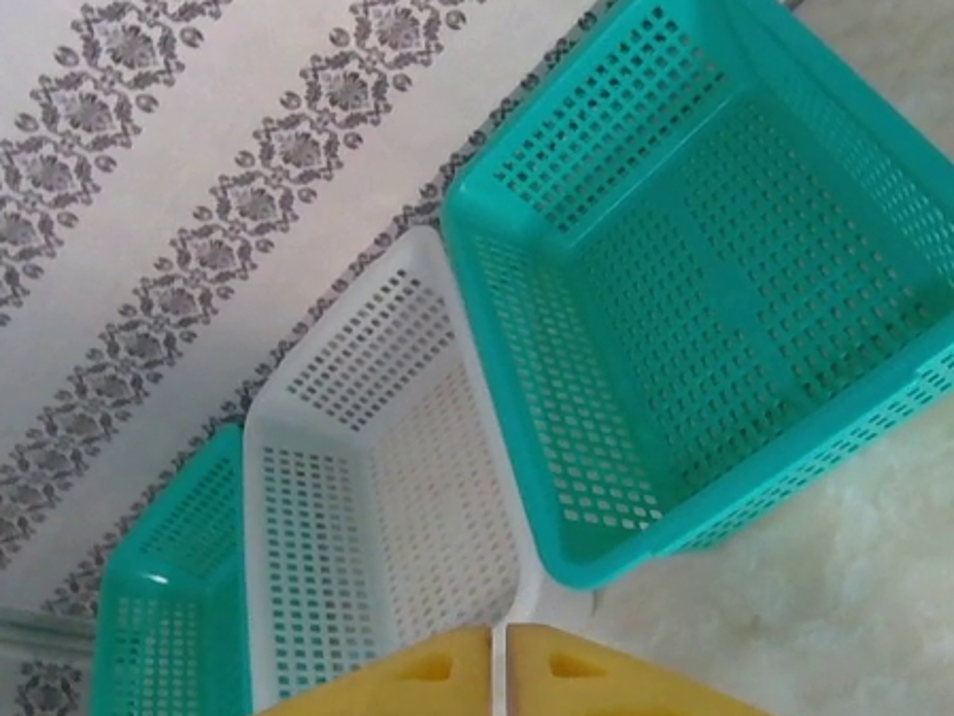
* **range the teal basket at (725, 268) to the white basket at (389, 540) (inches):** 13.7
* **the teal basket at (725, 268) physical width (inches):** 10.3
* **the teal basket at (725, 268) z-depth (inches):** 21.6
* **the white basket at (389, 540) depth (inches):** 27.3
